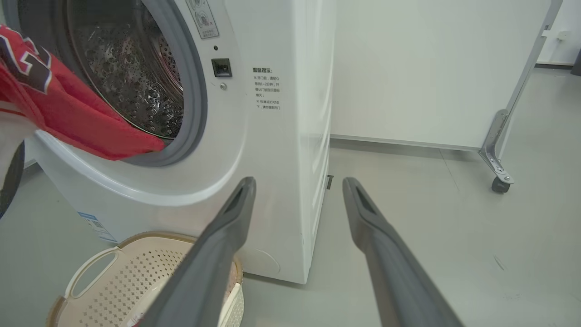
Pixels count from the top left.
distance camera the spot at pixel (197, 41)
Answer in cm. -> It's 25.1 centimeters away.
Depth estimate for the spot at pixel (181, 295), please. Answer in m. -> Roughly 0.058 meters.
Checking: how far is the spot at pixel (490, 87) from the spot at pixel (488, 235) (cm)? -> That's roughly 47.2 centimeters.
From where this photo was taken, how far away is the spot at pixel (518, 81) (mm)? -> Maybe 655 millimeters.
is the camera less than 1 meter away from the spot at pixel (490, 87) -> yes
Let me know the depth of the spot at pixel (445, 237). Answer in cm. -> 60.4 centimeters, roughly.
